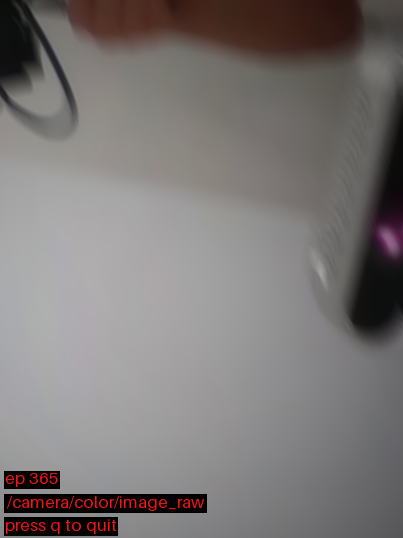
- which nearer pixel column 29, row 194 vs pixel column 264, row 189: pixel column 29, row 194
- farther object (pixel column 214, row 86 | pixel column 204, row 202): pixel column 214, row 86
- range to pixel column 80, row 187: 82cm
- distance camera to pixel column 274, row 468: 78cm
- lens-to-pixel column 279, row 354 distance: 79cm
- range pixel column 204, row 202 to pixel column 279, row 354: 12cm
